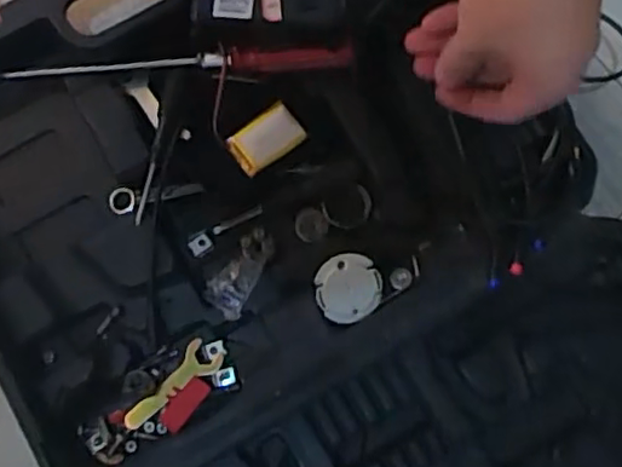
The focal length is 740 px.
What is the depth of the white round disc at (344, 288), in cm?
51.5
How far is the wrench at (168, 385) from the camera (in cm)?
51.8
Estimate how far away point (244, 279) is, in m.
0.52
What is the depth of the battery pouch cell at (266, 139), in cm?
52.5
